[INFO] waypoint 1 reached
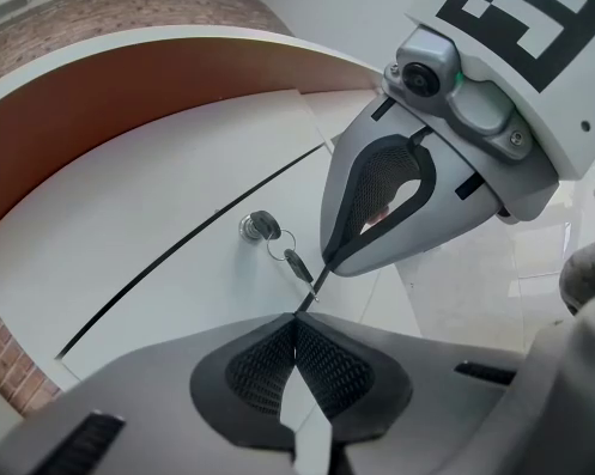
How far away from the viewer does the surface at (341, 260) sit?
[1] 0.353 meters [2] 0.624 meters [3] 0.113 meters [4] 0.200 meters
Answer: 3
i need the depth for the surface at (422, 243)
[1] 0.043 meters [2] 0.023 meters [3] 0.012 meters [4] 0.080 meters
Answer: 4
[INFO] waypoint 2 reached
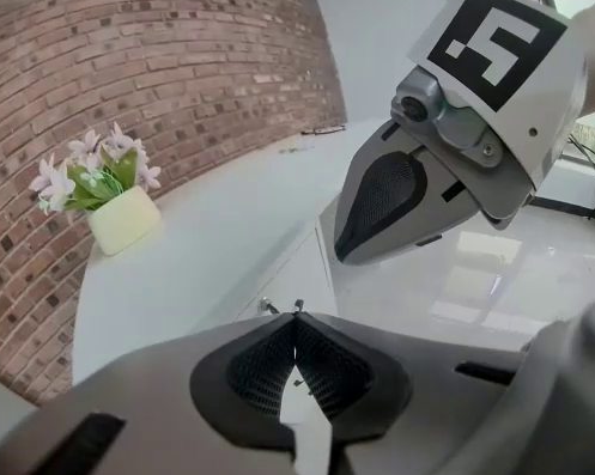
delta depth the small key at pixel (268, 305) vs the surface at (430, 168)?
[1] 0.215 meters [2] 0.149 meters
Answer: 2
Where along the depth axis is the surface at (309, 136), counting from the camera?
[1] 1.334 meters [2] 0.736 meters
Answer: 2
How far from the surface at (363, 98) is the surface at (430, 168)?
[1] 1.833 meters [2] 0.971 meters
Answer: 1
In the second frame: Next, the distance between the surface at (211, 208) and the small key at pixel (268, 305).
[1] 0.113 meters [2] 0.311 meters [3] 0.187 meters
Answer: 3
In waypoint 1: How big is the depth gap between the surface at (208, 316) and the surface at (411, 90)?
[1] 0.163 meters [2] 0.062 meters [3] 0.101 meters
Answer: 2
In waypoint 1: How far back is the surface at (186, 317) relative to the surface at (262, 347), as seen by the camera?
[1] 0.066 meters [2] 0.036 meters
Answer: 2
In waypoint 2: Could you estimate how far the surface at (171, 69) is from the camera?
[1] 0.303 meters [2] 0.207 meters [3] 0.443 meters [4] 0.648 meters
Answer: 3
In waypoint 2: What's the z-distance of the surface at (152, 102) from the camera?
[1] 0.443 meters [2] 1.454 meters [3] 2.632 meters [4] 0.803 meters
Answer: 1
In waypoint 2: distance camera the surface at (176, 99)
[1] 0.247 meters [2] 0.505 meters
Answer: 2
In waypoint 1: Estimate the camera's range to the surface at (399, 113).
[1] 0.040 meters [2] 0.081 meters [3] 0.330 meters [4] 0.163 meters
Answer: 2
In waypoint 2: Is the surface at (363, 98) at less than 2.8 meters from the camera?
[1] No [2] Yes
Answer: 2
